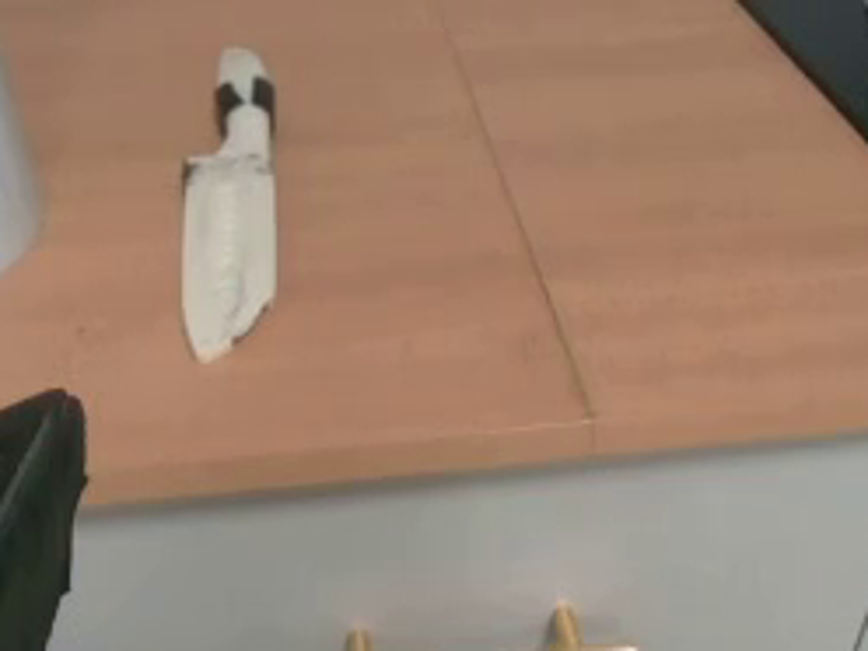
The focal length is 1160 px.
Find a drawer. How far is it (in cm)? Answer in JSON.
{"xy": [712, 551], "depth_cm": 42.1}
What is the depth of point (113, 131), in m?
0.512
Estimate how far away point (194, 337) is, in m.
0.389
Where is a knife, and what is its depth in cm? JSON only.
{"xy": [222, 180], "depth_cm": 45.5}
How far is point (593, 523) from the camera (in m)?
0.402
